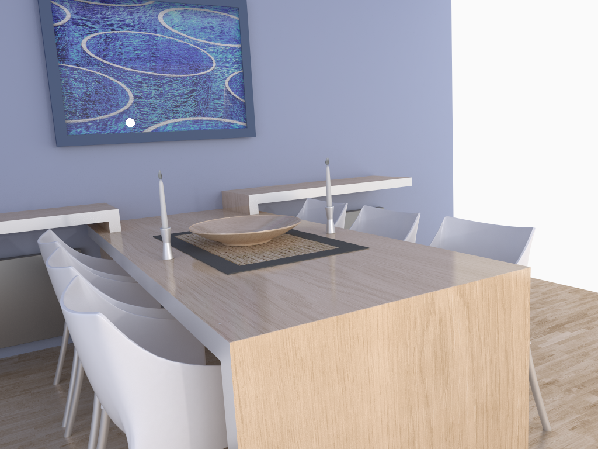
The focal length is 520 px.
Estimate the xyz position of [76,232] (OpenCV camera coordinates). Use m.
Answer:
(-1.35, 0.05, 3.14)

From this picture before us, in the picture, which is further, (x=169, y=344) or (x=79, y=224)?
(x=79, y=224)

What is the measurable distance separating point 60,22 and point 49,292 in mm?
1540

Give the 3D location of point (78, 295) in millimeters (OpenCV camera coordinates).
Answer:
(-636, 205, 1494)

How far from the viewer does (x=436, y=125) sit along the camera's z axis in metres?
4.45

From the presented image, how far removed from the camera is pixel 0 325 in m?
2.92

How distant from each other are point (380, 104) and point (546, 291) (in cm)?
186

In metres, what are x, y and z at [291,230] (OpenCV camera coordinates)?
(-0.04, 0.03, 2.50)

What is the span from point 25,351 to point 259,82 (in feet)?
7.43

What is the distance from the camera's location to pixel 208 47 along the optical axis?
10.9 feet

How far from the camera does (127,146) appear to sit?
10.6 feet

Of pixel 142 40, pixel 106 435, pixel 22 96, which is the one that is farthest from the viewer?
pixel 142 40

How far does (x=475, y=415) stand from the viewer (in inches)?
61.4

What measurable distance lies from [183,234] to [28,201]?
1.09 metres

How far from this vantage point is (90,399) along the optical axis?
8.04 ft

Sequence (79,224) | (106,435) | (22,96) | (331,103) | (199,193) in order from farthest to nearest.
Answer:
(331,103) > (199,193) > (22,96) > (79,224) > (106,435)

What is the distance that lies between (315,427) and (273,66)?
2.87m

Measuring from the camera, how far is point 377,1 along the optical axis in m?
4.01

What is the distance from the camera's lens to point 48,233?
250 cm

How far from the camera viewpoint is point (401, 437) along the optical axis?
4.66 ft

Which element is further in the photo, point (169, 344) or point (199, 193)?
point (199, 193)

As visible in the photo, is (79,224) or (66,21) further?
(66,21)

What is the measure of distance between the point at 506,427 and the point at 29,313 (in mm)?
2592
